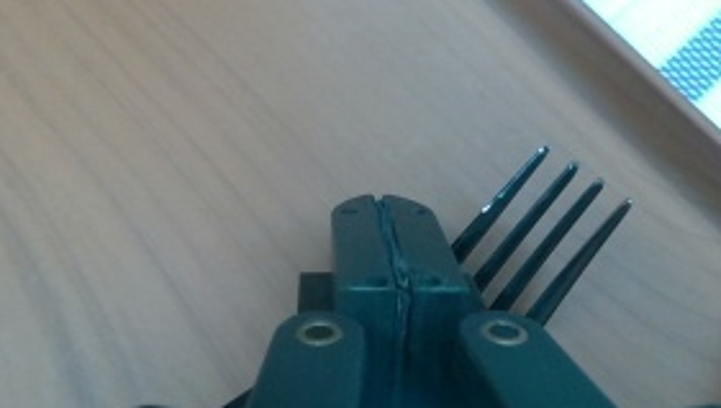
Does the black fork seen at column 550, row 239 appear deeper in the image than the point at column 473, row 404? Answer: Yep.
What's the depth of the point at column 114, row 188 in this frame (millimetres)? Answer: 115 millimetres.
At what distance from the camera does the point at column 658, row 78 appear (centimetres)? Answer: 11.7 centimetres.
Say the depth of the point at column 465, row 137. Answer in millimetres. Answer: 123 millimetres.
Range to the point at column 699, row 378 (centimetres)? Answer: 11.2 centimetres.
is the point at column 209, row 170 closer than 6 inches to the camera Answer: Yep.
